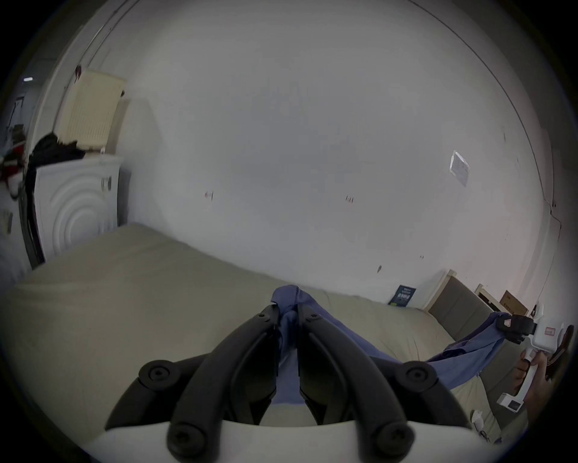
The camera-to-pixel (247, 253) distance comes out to 84.1 centimetres.
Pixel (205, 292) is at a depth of 53.9 centimetres.
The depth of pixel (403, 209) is 76.2 centimetres.
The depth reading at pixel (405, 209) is 76.4 centimetres.
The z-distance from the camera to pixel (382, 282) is 89.1 centimetres.
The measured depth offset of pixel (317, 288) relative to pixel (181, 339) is 55.8 centimetres.
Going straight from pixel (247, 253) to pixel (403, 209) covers 84.3 centimetres.
